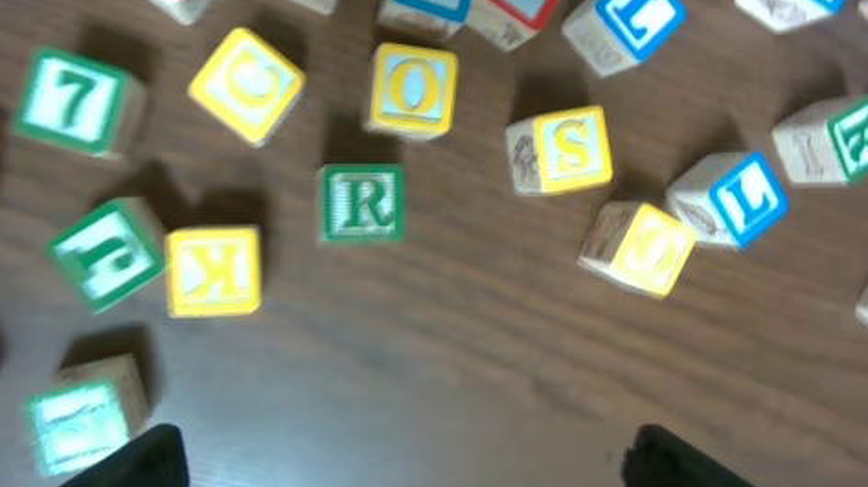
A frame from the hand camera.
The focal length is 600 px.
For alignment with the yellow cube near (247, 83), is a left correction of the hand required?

Yes

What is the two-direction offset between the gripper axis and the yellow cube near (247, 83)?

0.054 m to the left; 0.032 m up

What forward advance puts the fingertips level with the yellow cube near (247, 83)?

0.143 m

